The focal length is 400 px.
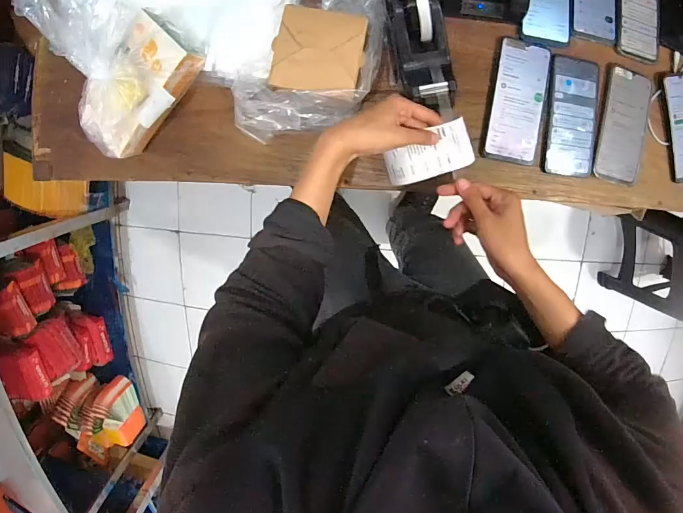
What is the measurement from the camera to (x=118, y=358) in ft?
4.97

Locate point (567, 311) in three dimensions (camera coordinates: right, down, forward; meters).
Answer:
(0.224, 0.060, 0.357)

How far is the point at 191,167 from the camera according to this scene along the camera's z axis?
0.54m

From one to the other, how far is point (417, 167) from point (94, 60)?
41.9 cm

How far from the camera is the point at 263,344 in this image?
1.066 feet

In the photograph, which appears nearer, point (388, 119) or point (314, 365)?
point (314, 365)

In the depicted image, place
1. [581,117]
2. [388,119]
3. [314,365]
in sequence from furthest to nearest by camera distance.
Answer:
[581,117] > [388,119] > [314,365]

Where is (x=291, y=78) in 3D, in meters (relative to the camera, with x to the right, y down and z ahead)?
(-0.062, -0.198, 0.422)

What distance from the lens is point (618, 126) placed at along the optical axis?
17.49 inches

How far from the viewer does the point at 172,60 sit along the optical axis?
0.43 meters

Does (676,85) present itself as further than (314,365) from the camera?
Yes

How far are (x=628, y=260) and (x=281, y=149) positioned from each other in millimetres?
1193

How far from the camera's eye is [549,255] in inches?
51.68

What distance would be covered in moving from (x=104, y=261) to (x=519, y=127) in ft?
4.99

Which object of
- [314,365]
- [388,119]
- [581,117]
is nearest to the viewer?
[314,365]

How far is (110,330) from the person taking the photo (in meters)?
1.49

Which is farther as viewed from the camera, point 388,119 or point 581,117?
point 581,117

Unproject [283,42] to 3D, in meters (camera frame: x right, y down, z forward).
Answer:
(-0.074, -0.240, 0.411)

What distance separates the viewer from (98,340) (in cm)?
143.8

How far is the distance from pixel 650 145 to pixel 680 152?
0.192 ft

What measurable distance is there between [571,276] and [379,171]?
1173 millimetres

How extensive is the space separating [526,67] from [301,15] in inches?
11.53

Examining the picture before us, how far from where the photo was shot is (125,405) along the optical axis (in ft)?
4.79
